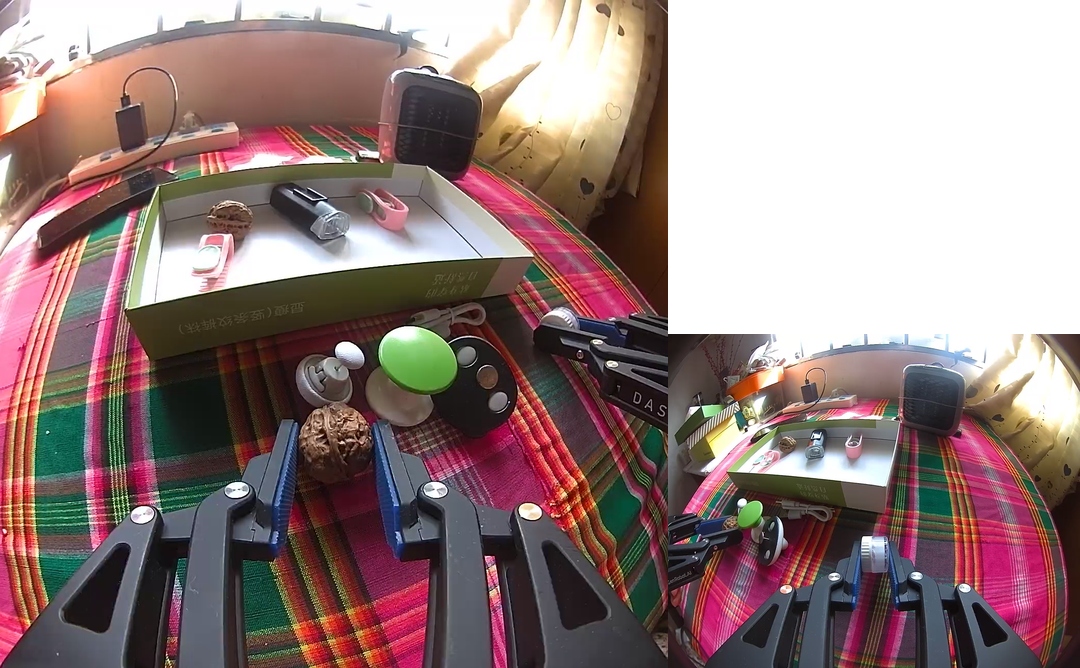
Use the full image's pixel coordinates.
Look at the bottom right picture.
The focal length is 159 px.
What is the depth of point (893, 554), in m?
0.100
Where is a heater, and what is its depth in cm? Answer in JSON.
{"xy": [932, 399], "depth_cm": 20.7}
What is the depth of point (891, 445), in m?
0.225
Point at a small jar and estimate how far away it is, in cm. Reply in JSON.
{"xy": [874, 554], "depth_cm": 10.3}
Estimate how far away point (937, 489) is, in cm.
17.0
